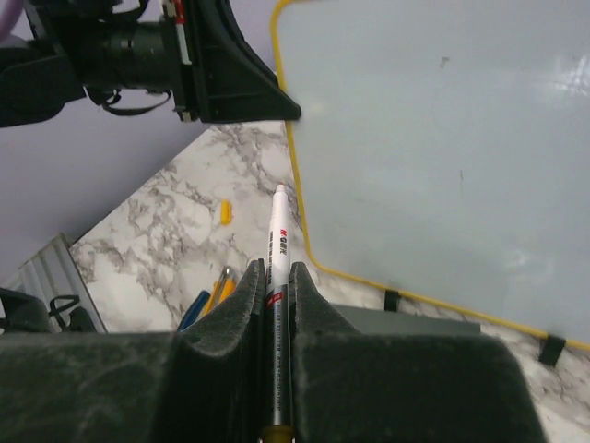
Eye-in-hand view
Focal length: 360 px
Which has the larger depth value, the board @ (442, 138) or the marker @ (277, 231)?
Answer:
the board
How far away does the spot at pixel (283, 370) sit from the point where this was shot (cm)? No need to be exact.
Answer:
roughly 10cm
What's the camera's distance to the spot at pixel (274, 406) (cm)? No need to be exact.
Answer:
roughly 9cm
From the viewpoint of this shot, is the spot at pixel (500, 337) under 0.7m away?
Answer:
yes
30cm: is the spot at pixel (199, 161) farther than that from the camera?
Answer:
yes
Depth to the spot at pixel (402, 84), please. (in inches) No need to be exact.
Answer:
roughly 10in
